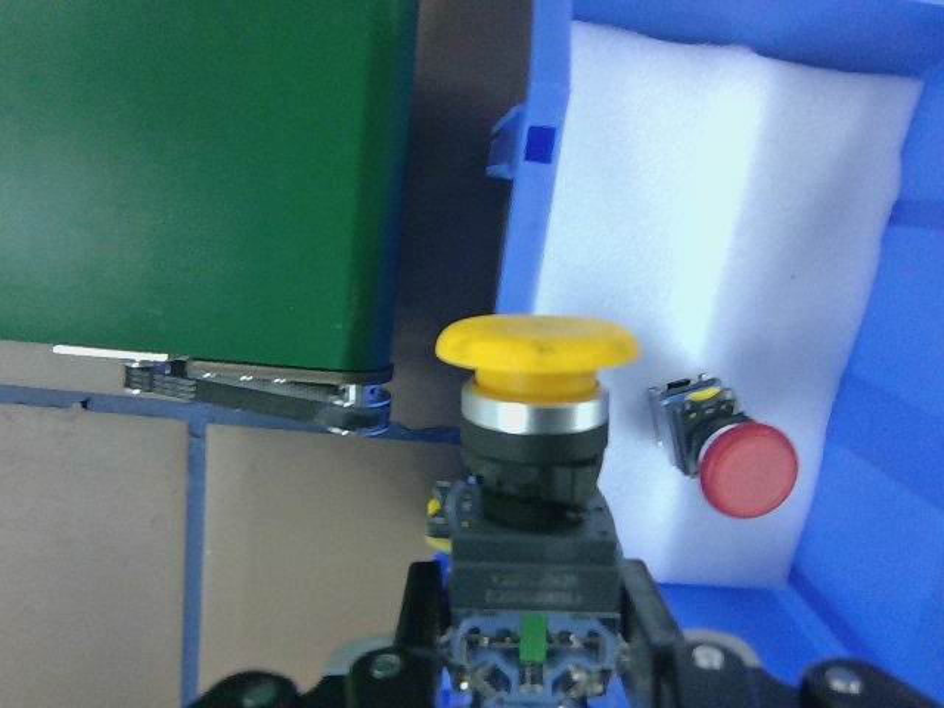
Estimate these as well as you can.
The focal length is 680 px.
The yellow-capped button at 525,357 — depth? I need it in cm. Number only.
13.4

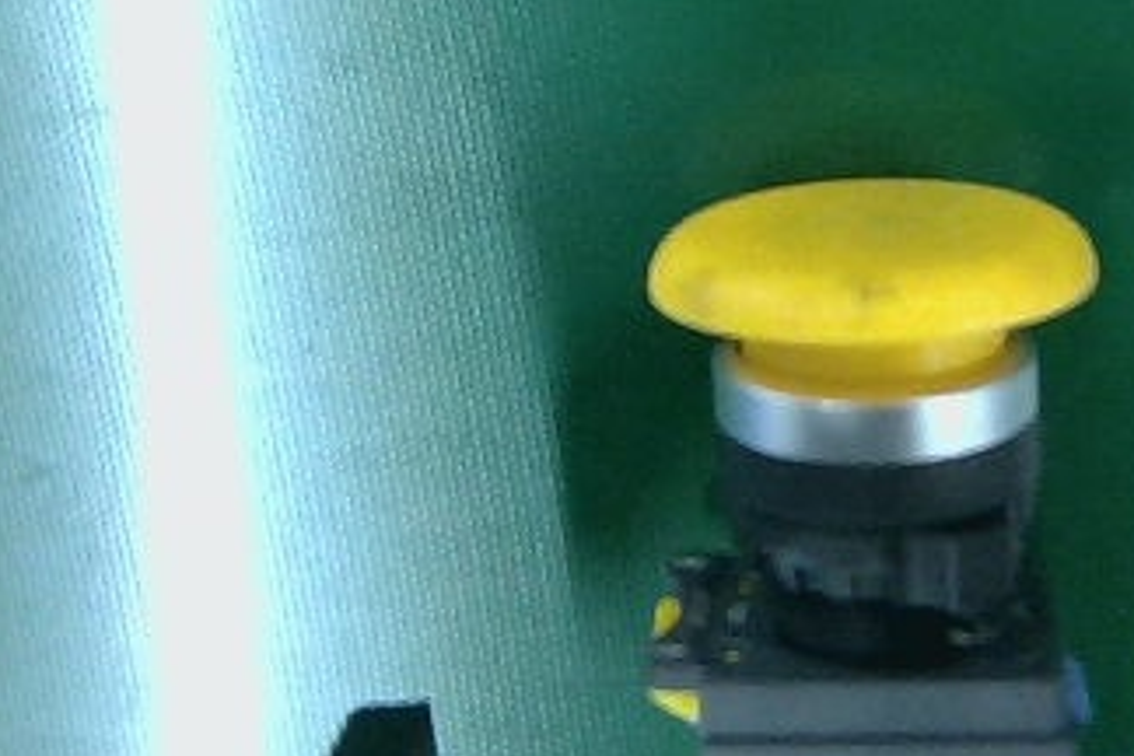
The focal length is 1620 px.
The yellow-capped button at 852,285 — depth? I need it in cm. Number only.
14.6

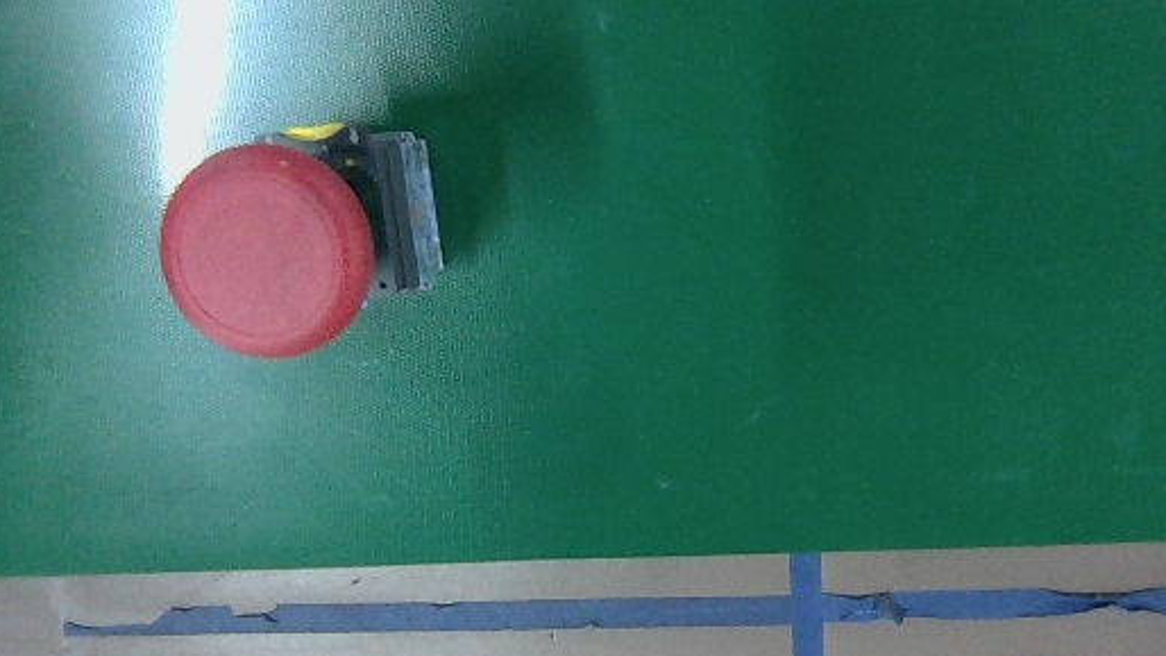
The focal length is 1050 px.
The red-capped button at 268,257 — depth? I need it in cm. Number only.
19.3

